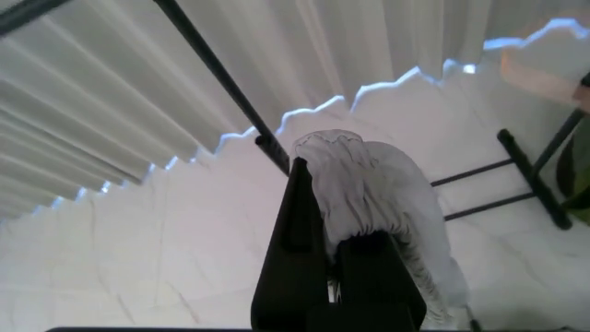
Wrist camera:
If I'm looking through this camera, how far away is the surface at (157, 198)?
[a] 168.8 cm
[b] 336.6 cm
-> [a]
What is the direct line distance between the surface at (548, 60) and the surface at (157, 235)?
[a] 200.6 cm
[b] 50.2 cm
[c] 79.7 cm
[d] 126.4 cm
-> [a]
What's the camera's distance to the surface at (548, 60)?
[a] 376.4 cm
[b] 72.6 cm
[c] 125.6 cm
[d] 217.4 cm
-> [c]
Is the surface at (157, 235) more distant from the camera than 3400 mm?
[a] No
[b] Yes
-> [a]
